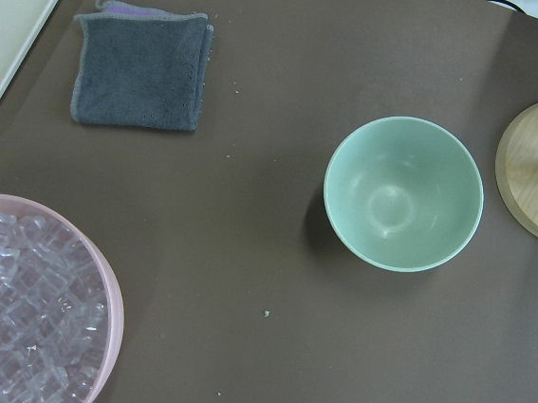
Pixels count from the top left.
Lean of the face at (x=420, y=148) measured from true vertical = 36°
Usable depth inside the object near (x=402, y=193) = 46 millimetres
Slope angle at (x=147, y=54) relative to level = 2°
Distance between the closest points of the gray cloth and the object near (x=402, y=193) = 139 millimetres
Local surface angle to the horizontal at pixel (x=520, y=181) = 0°
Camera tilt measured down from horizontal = 77°
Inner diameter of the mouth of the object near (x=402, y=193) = 124 millimetres
